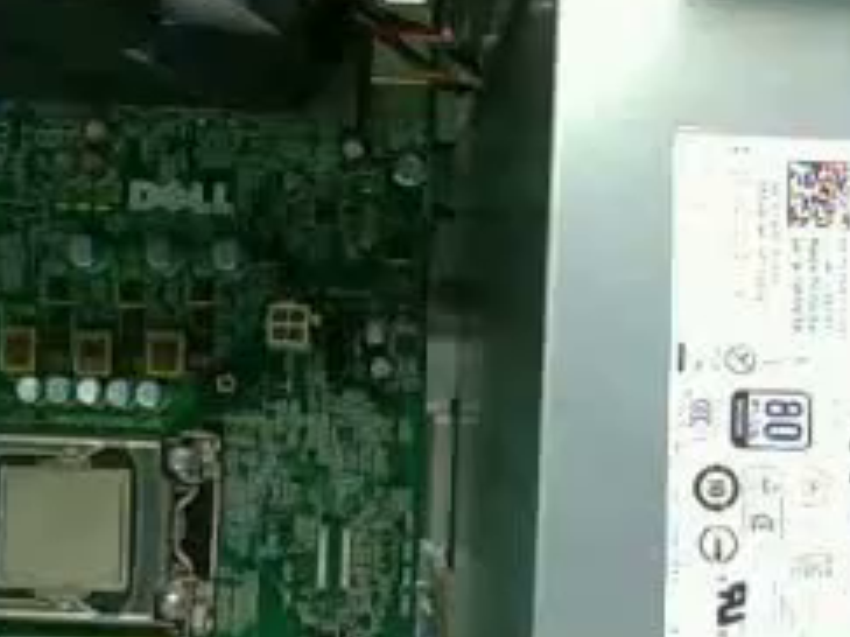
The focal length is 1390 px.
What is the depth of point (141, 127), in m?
0.349
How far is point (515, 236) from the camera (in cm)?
24.4
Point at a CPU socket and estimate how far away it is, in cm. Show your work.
Location: (68, 530)
Endpoints: (83, 439), (83, 624)
Size in the image = 624 - 439 = 185 px
Physical size ≈ 4.5 cm
Distance = focal length · physical size / size in the image = 1390 · 4.5 / 185 = 33.8 cm
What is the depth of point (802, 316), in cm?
20.6
